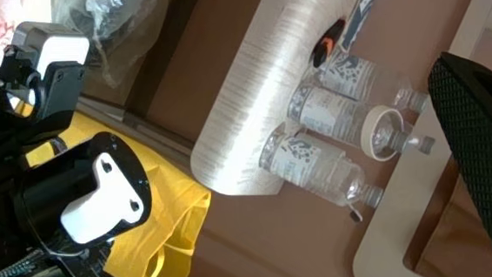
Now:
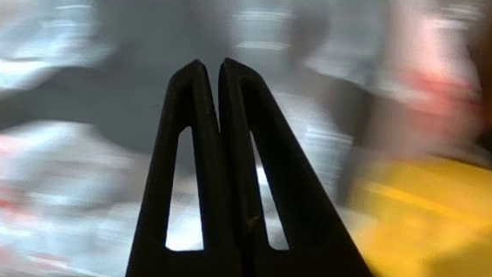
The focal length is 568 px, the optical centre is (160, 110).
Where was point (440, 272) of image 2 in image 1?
hidden
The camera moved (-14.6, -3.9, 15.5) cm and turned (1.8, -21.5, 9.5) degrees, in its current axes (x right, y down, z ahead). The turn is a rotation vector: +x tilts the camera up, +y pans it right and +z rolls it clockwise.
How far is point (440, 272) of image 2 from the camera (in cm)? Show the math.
Same point in image 1: hidden, so can't triangulate
Depth ≈ 73.4 cm
